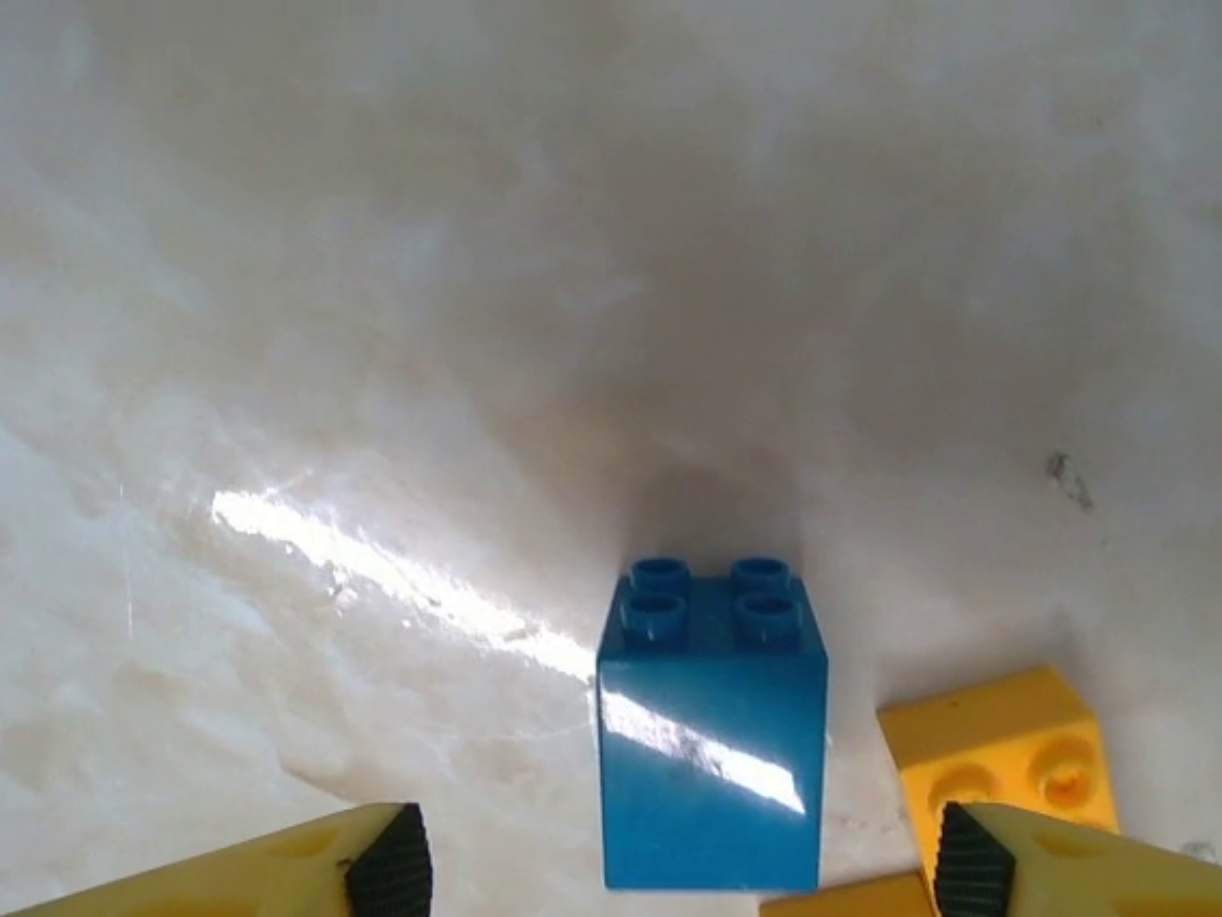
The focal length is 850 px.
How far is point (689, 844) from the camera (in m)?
0.122
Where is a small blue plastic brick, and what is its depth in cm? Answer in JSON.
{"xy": [711, 661], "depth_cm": 11.5}
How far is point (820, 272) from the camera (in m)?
0.129
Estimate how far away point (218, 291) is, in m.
0.132
